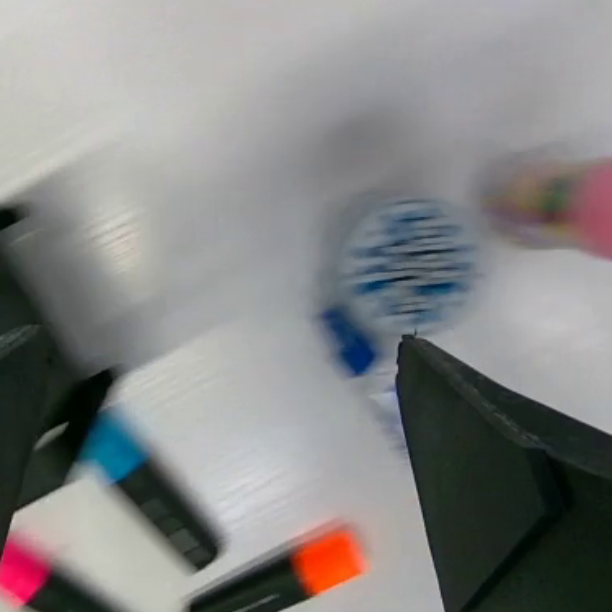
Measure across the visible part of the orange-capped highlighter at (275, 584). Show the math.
Physical span ≈ 2.8 cm
Opposite edges: (264, 560), (286, 607)
Span in pixels = √((286 - 264)² + (607 - 560)²) = 52 px
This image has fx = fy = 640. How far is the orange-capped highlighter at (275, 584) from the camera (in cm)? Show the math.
Distance from the camera = focal length · physical span / span in pixels = 640 · 2.8 / 52 = 34.5 cm
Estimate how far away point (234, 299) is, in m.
0.350
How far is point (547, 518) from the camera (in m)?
0.074
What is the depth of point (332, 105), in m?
0.338
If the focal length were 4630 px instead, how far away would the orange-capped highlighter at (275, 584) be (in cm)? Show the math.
Distance from the camera = focal length · physical span / span in pixels = 4630 · 2.8 / 52 = 249.3 cm
